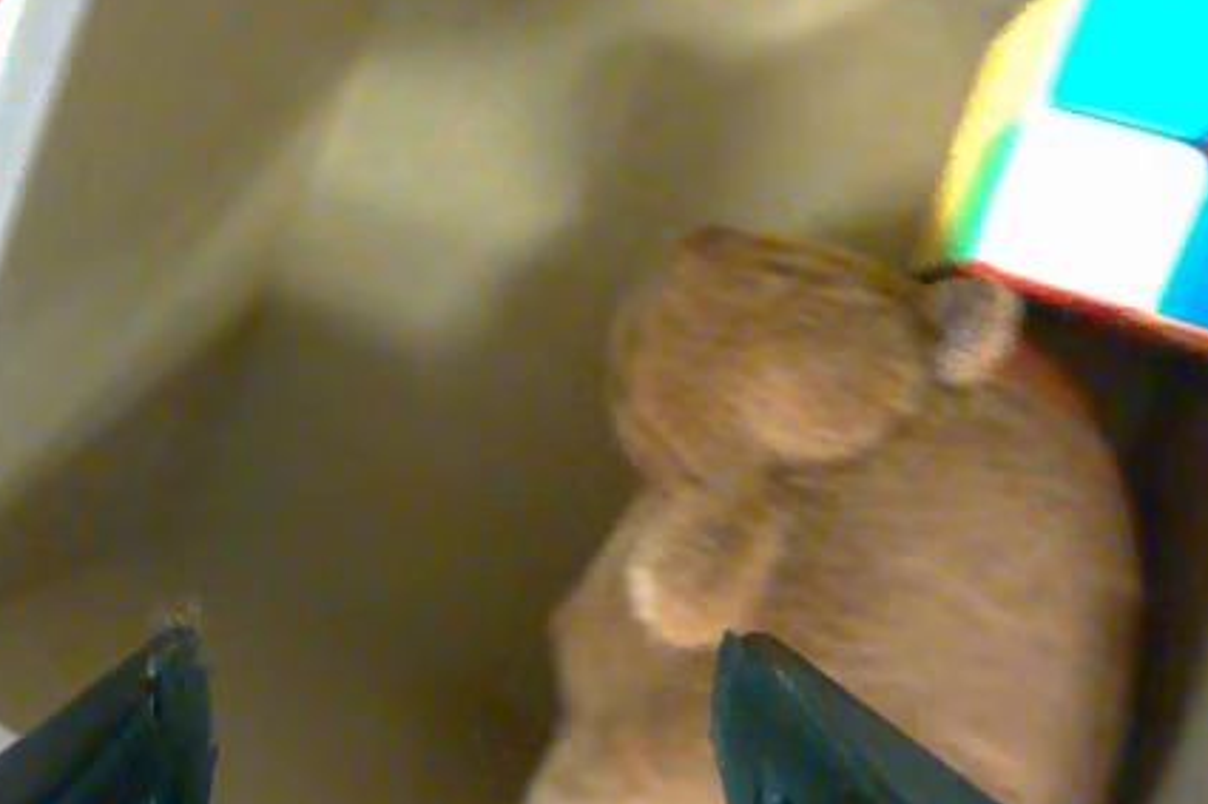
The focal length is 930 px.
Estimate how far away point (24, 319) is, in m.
0.148
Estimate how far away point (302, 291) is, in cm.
22.3
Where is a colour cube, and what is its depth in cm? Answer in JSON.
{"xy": [1166, 188], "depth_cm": 13.2}
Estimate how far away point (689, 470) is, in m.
0.140
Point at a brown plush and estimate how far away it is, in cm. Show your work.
Position in the image: (882, 515)
Endpoints: (610, 536), (1134, 626)
Size in the image = sqrt((1134 - 610)^2 + (626 - 536)^2) = 532 px
Physical size ≈ 7.2 cm
Depth = focal length * physical size / size in the image = 930 * 7.2 / 532 = 12.6 cm
